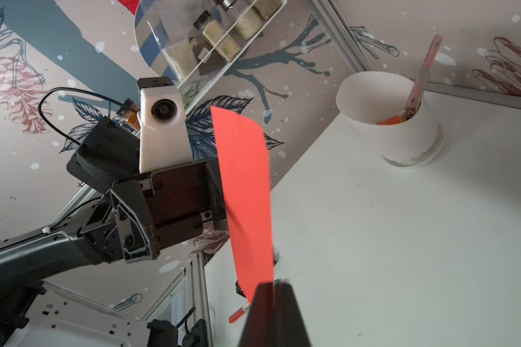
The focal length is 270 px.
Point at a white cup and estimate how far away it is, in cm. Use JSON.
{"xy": [373, 93], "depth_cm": 52.1}
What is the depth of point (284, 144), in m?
0.851
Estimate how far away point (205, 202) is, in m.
0.257
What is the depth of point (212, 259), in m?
0.787
